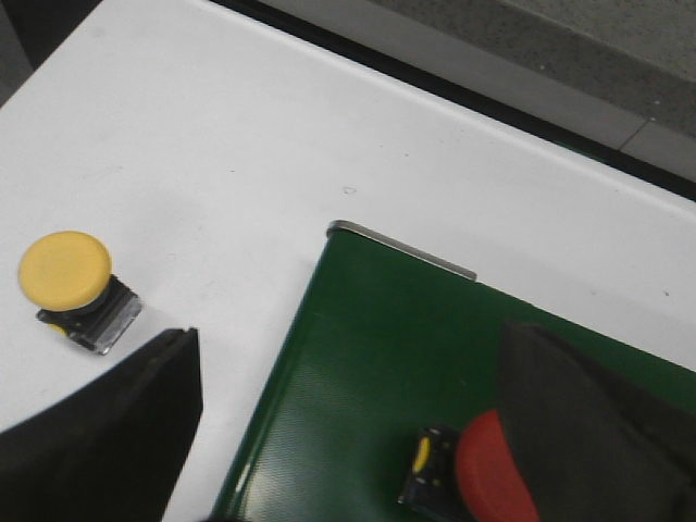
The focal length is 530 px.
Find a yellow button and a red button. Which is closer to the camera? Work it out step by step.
Yellow button: pixel (66, 266), depth ≈ 24.0 cm
Red button: pixel (494, 489), depth ≈ 18.0 cm
Comparison: 18.0 < 24.0
Closer to the camera: red button
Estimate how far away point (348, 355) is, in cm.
24.9
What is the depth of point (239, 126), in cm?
38.5
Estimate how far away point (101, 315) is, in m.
0.271
